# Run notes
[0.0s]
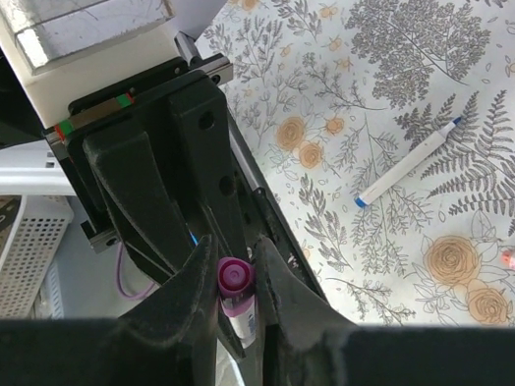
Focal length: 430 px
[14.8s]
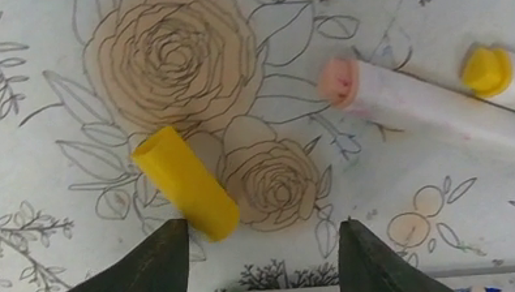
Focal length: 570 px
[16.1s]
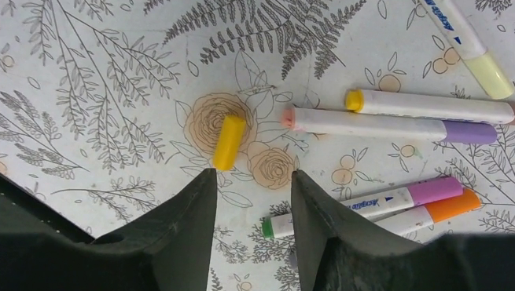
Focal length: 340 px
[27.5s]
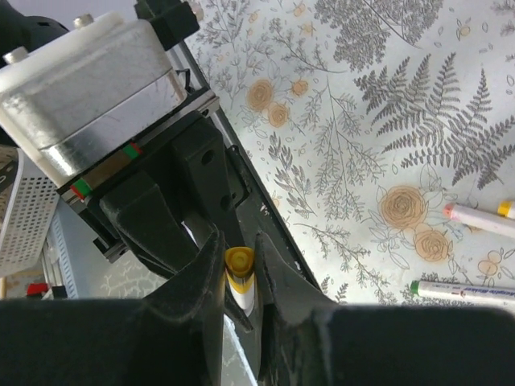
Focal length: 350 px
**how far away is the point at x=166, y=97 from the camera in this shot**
0.10 metres

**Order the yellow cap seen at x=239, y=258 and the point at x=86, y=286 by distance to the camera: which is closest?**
the yellow cap seen at x=239, y=258

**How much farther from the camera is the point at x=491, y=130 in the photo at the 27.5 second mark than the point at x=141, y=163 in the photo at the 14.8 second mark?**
0.15 metres

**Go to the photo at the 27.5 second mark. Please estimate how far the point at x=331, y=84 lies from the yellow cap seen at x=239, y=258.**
0.30 metres

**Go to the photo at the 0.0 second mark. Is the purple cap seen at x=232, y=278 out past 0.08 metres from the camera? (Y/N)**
Y

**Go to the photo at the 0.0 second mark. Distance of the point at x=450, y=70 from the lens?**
0.37 metres

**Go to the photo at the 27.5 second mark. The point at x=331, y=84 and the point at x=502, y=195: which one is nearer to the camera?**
the point at x=502, y=195

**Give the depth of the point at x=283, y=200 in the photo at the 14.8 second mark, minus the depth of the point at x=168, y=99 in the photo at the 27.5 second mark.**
0.06 metres

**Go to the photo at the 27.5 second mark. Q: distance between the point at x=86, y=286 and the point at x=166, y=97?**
0.66 metres

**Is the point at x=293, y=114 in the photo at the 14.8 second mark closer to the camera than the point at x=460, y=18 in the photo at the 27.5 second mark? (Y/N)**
Y

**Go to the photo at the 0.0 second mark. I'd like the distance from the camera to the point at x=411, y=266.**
0.36 metres

